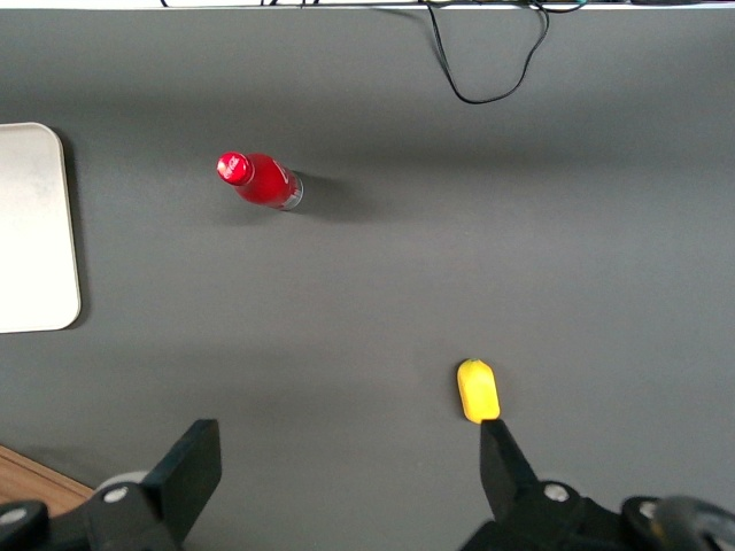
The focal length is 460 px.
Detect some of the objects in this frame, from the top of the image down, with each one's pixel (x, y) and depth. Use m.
1. red bottle: [257, 178]; 0.436 m
2. yellow plastic object: [476, 380]; 0.584 m

